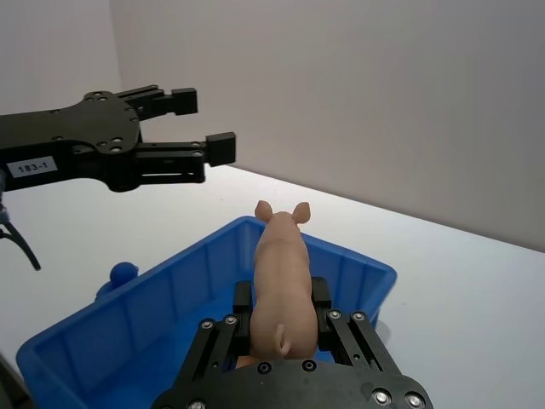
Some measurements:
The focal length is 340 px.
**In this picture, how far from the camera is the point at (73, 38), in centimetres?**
Approx. 69.9 cm

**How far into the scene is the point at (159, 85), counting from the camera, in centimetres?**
Approx. 75.4 cm

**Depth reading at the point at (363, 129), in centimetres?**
Approx. 54.1 cm

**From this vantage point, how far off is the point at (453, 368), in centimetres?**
Approx. 29.3 cm

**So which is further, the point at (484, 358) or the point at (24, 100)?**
The point at (24, 100)

